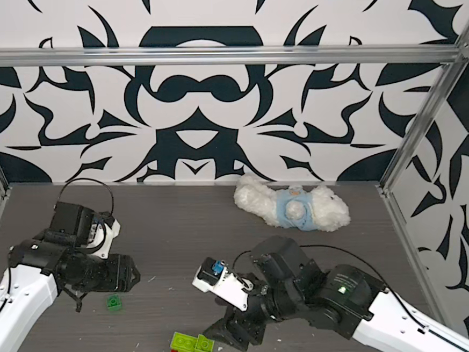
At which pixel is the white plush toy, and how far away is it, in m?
(294, 207), 1.014 m
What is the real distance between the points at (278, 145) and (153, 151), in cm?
35.9
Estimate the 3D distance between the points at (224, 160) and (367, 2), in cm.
52.0
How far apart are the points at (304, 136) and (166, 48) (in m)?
0.460
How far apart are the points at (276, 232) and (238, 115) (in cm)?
33.5
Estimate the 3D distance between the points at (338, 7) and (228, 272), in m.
0.664
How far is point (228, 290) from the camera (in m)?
0.625
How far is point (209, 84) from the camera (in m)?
1.031
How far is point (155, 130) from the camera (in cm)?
113.3
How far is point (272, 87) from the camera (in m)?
1.038
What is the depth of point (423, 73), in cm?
100.3
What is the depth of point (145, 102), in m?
1.065
